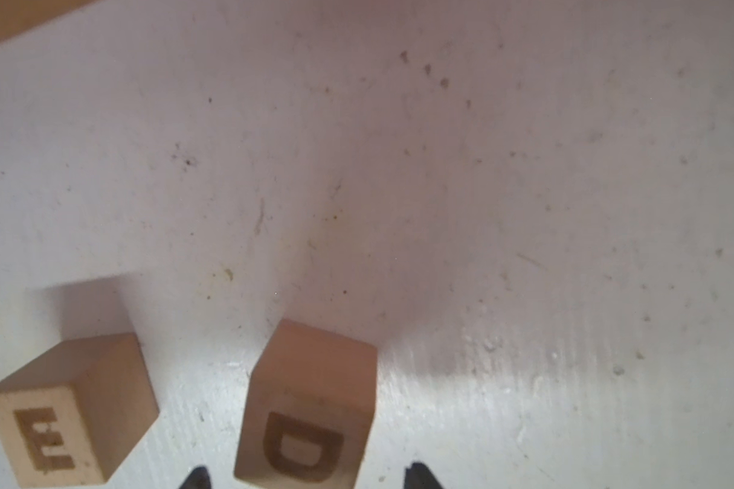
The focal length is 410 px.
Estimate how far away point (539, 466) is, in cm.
12.0
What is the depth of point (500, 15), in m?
0.094
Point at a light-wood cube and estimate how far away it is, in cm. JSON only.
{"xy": [310, 406], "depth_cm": 9.2}
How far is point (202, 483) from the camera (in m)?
0.089
